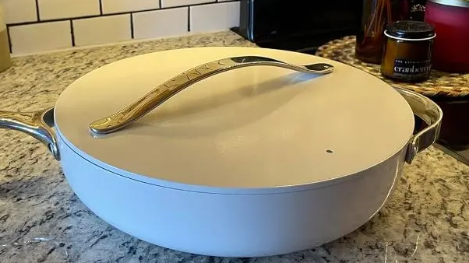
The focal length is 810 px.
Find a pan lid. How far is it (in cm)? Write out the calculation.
Location: (236, 121)
Endpoints: (55, 118), (410, 124)
Span in pixels = √((410 - 55)² + (124 - 118)²) = 355 px
Actual span ≈ 31.7 cm
Distance from the camera = focal length × actual span / span in pixels = 810 × 31.7 / 355 = 72.3 cm
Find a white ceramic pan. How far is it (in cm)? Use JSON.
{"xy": [215, 145], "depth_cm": 69.9}
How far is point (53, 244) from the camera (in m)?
0.738
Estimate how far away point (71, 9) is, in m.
1.210
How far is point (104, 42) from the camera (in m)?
1.250
